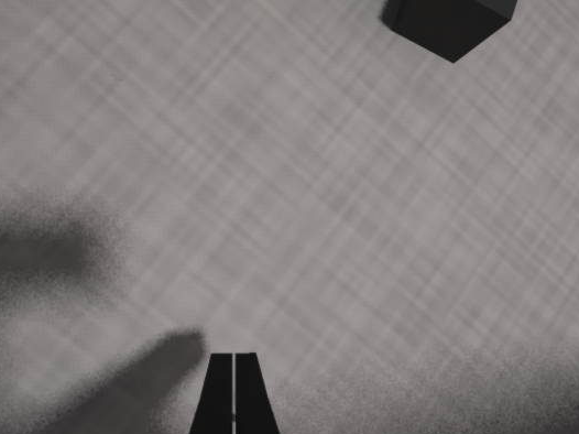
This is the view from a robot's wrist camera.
In gripper terms, how much left/right and up/down until the tool tip points at the surface at (x=238, y=17)? Report lengths in cm. Return JSON. Positive means right and down.
Answer:
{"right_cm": 0.3, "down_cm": -12.2}
I'm the arm. In my wrist camera, how far is the surface at (x=380, y=259) above or below where I'm pointing? Report lengths in cm. Return JSON. Positive means down.
Answer:
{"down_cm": -1.5}
Forward distance along the approach axis, fingertips to the surface at (x=492, y=288)? Report lengths in cm. Return JSON.
Answer:
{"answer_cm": 7.6}
On which side, left or right, of the fingers is the surface at (x=492, y=288)? Return JSON.
Answer:
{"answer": "right"}
